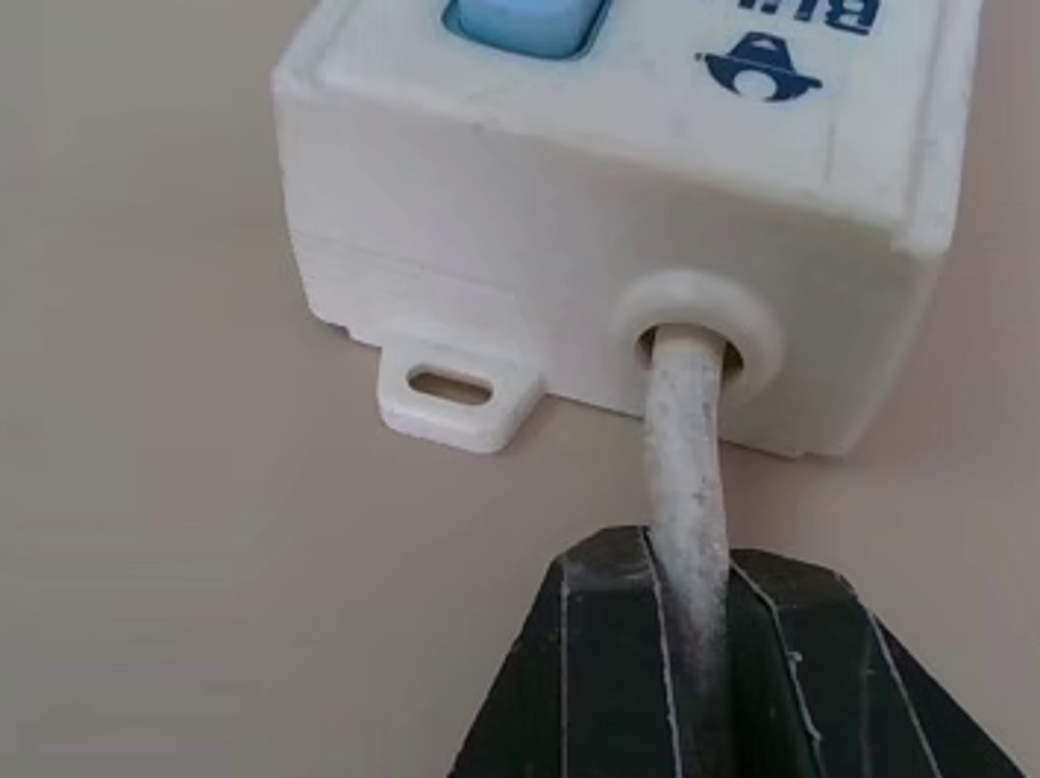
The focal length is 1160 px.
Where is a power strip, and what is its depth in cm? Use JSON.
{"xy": [668, 54], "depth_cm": 10.3}
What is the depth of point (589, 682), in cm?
7.0
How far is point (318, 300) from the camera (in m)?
0.115
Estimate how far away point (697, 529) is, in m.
0.094
